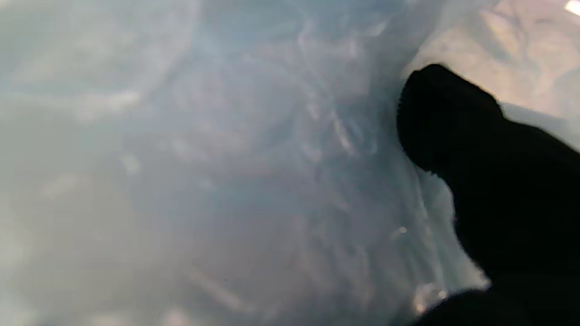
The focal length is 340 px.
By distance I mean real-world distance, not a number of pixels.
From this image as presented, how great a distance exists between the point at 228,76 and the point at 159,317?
2.17 inches

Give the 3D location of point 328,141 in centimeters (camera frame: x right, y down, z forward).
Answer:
(1.1, -0.6, 9.4)

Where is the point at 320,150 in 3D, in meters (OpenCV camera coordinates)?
(0.009, -0.003, 0.093)

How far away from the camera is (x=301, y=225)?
0.289ft

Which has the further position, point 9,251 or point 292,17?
point 292,17

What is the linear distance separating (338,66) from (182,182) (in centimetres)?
5.2

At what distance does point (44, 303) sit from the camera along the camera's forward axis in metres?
0.07

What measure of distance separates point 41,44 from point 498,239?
9.7cm

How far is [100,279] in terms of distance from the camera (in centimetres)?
7.0

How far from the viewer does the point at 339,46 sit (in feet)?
0.31

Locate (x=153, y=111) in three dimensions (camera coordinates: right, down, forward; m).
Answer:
(-0.030, -0.012, 0.080)

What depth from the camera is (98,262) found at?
0.233 ft

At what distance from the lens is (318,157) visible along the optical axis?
9.3 cm

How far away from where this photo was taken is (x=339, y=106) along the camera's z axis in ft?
0.31

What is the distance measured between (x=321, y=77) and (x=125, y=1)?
4.9 centimetres

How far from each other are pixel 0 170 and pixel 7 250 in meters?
0.01

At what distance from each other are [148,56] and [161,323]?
2.25 inches

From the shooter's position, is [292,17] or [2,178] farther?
[292,17]

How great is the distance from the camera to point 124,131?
78 mm

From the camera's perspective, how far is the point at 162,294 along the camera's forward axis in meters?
0.07
